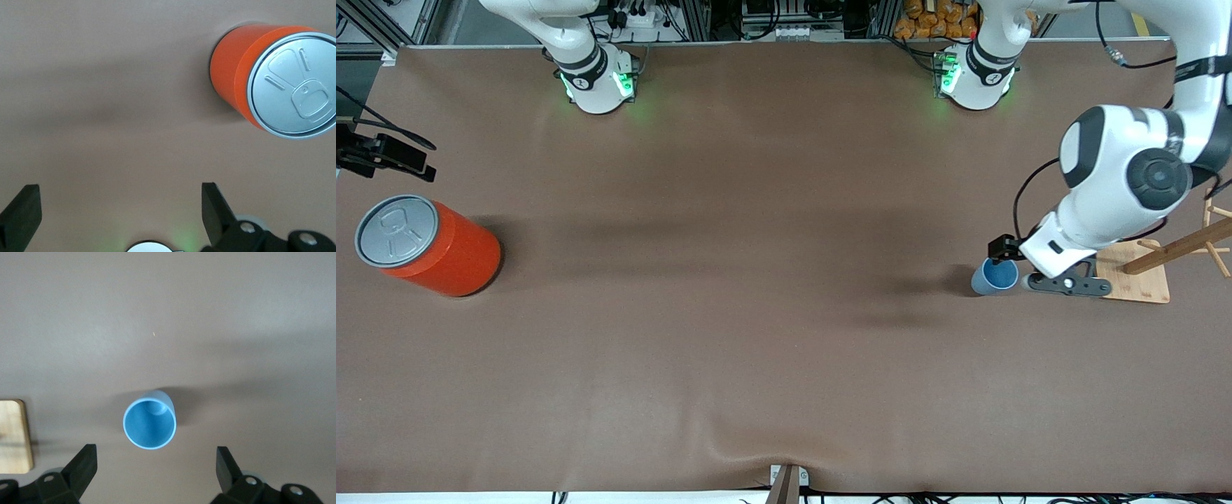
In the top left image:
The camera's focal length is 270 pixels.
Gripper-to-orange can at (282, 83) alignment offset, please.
right: 0.224 m and up: 0.038 m
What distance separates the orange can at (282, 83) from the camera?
about 0.403 m
